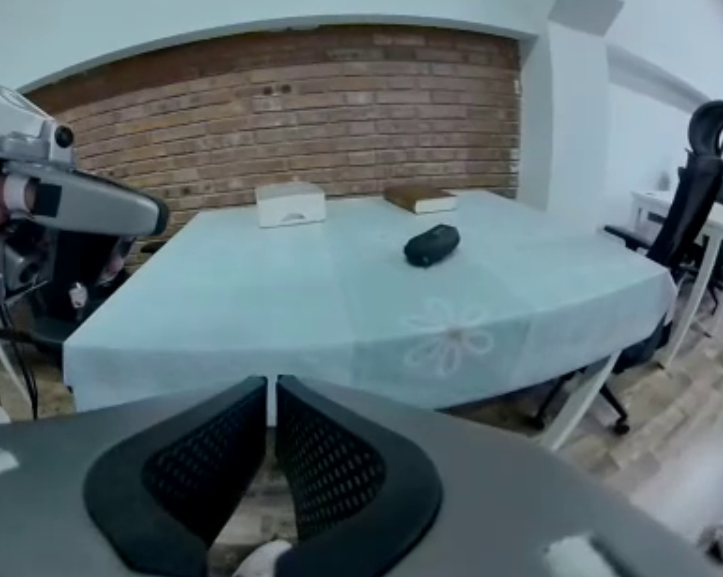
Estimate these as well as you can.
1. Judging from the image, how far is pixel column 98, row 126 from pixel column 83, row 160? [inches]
6.9
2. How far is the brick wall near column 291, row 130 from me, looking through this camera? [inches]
37.7
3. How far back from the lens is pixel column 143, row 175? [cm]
86.1
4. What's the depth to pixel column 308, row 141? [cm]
99.5
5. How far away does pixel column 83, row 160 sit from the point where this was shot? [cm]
74.3
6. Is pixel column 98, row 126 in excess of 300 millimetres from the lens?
Yes
